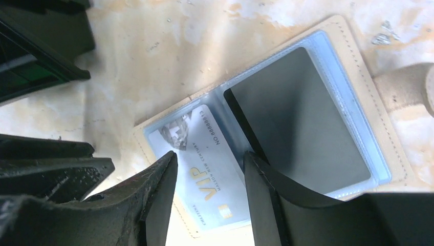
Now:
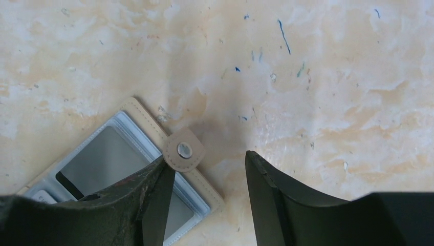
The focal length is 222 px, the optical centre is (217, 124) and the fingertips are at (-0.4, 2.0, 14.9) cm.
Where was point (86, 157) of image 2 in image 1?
[266, 77]
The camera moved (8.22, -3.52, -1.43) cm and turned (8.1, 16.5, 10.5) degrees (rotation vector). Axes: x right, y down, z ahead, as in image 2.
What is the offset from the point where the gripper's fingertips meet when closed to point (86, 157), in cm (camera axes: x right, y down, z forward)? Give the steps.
Match in image 1: (266, 77)
Lens distortion: small
With the camera's turn undone = (266, 77) rotated by (-8.1, -16.5, -10.5) degrees = (195, 108)
Disparity in x = 195 - 86 = 109 px
Pixels from centre = 195 - 217 = -22 px
Depth = (focal length × move right - pixels from centre × move ahead) / disparity = (222 × 8.22 - (-22) × (-1.43)) / 109 = (1824.84 - 31.46) / 109 = 1793.38 / 109 = 16.5 cm
Right of the camera = (x - centre x) × depth / focal length = (86 - 217) × 16.5 / 222 = -9.7 cm
Down from the camera = (y - centre y) × depth / focal length = (157 - 124) × 16.5 / 222 = 2.5 cm
Offset = (right, down, depth) - fingertips = (-9.7, 2.5, 16.5) - (-0.4, 2.0, 14.9) = (-9.3, 0.5, 1.6) cm
Would the fingertips close on that exact spot? no
